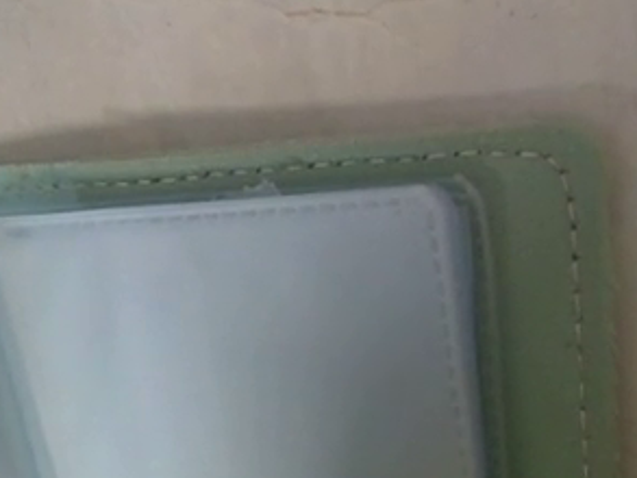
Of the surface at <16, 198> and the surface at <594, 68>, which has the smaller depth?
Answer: surface at <594, 68>
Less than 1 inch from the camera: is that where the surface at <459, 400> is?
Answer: No.
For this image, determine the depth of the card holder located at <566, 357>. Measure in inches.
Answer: 3.2
